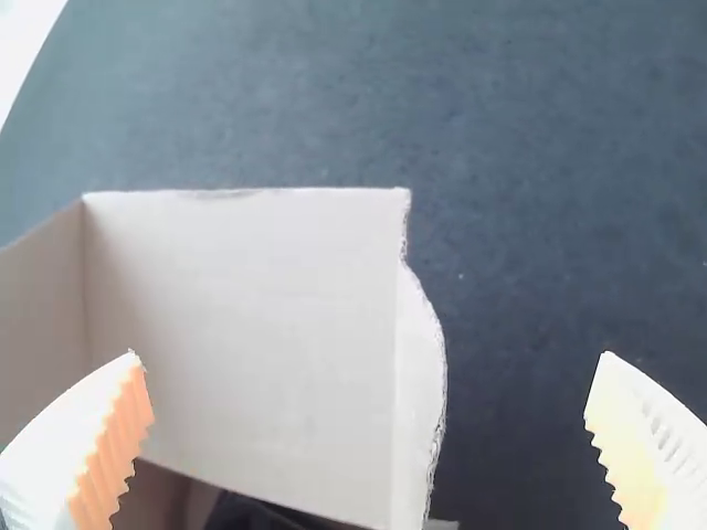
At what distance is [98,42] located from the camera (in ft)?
1.95

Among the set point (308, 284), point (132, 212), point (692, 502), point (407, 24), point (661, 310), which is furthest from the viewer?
point (407, 24)

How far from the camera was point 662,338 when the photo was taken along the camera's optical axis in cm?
28.3

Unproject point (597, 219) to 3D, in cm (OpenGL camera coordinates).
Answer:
(13.3, 3.3, -32.1)

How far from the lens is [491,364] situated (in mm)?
314

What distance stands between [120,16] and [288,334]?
0.57 meters

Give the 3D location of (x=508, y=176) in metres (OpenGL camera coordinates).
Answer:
(0.087, 0.061, -0.351)

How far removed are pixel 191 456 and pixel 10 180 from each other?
1.589ft

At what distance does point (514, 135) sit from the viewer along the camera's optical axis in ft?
1.18

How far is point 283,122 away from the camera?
1.411 ft

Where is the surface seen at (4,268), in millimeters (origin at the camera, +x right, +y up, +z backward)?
(-148, 4, -211)

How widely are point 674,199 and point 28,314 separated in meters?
0.34

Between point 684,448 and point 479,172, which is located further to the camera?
point 479,172

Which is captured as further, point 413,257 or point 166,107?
point 166,107

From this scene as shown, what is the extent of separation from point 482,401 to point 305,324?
13.5cm

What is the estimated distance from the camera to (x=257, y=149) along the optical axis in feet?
1.41

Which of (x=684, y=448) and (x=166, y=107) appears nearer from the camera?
(x=684, y=448)

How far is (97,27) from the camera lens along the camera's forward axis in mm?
613

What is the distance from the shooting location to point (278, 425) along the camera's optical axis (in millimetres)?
224

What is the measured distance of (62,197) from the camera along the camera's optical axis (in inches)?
19.78

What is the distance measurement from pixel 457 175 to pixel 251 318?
0.19 meters

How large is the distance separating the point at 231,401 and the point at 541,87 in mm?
276

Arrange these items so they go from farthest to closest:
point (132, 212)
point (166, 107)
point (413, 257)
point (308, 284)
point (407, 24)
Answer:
point (166, 107), point (407, 24), point (413, 257), point (132, 212), point (308, 284)
